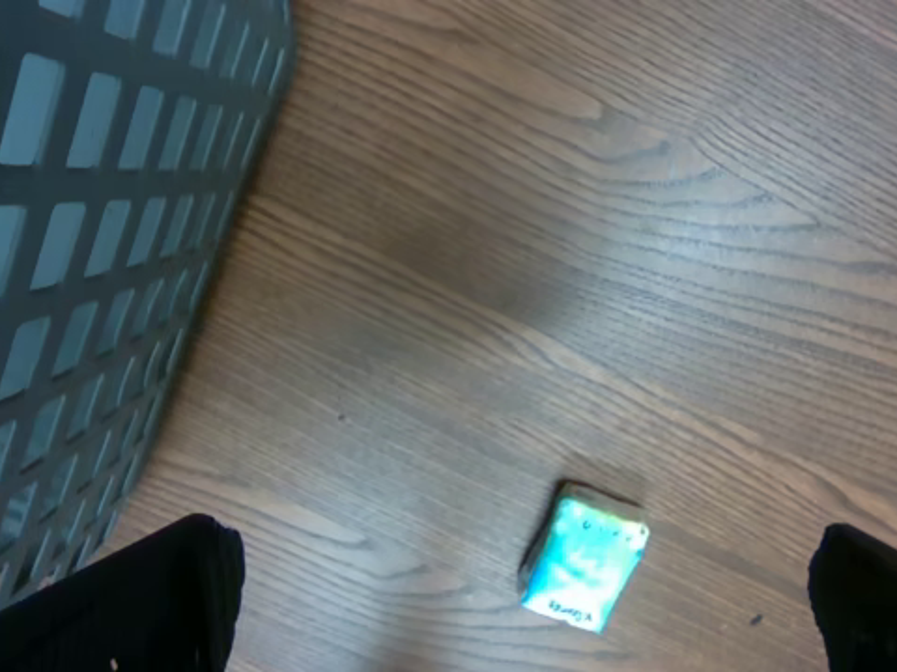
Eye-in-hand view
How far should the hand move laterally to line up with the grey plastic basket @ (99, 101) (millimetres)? 111 left
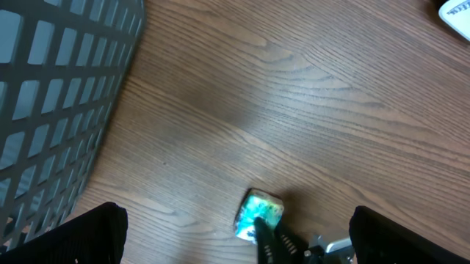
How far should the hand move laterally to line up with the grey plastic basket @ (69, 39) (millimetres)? 113 left
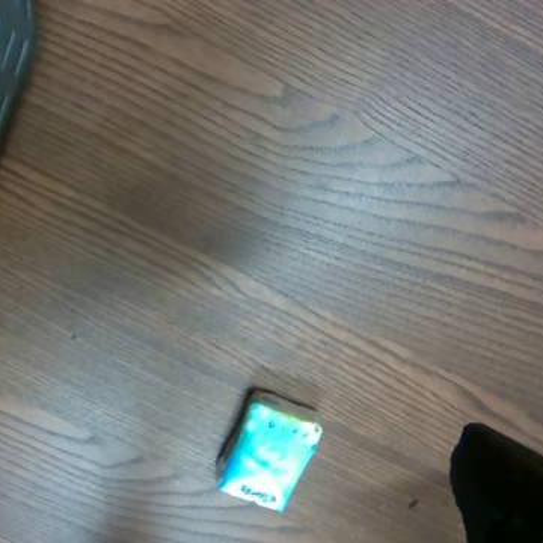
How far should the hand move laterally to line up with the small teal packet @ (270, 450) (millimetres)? 37 right
